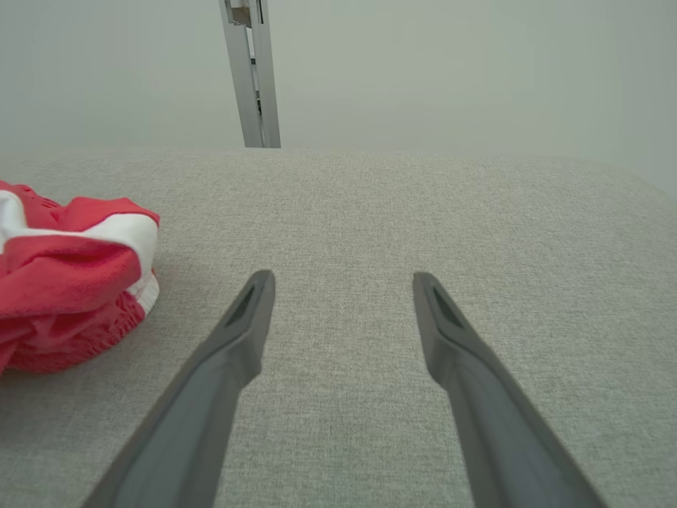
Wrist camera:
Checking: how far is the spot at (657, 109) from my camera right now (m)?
Roughly 0.657 m.

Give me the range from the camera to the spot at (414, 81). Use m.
About 0.638 m from the camera.

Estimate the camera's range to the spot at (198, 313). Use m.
About 0.203 m.

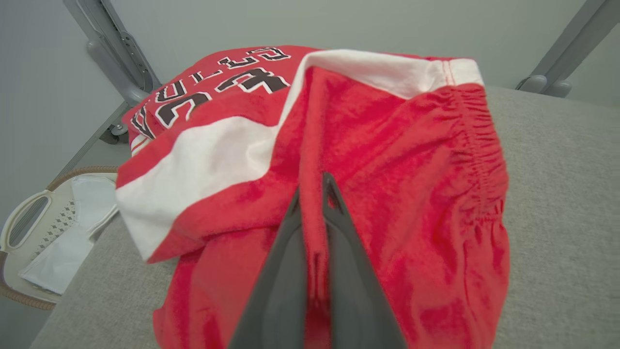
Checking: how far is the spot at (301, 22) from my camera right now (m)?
Roughly 0.489 m.

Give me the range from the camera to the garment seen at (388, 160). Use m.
About 0.111 m from the camera.

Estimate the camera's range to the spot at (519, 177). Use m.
About 0.171 m.

